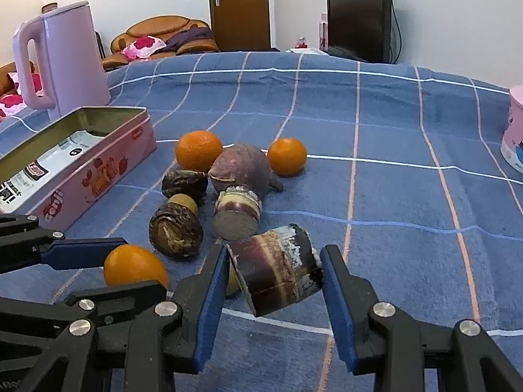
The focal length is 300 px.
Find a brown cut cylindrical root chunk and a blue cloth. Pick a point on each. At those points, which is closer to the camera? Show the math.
Brown cut cylindrical root chunk: at (277, 266), depth ≈ 10.5 cm
Blue cloth: at (454, 236), depth ≈ 18.7 cm
Compare the depths: 10.5 < 18.7
Closer to the camera: brown cut cylindrical root chunk
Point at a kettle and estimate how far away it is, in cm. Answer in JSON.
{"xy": [72, 74], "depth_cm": 41.3}
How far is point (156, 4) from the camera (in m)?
3.43
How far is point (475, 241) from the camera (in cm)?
17.7
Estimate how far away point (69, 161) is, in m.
0.31
